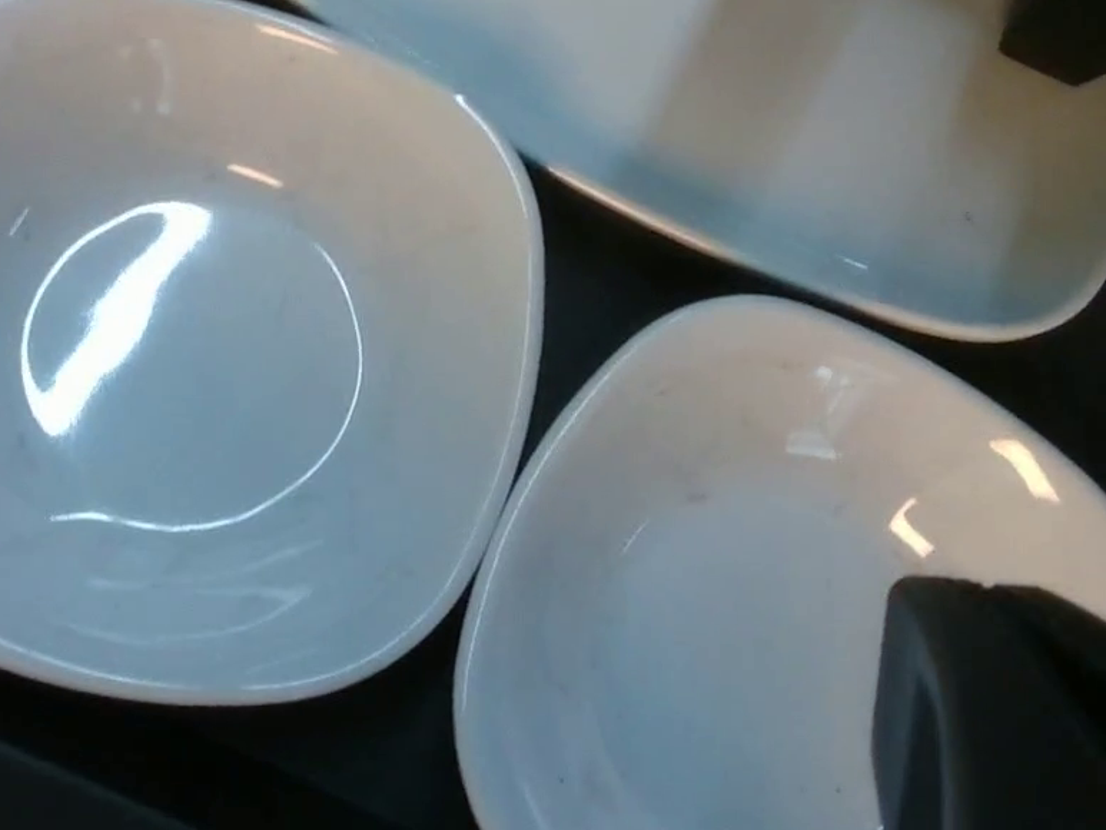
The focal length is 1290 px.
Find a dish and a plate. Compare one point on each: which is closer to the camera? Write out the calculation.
Dish: pixel (163, 338), depth ≈ 24.5 cm
Plate: pixel (716, 37), depth ≈ 28.7 cm
Depths: 24.5 < 28.7
Answer: dish
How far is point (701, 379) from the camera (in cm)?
25.6
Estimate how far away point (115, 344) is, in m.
0.243
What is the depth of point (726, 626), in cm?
25.4
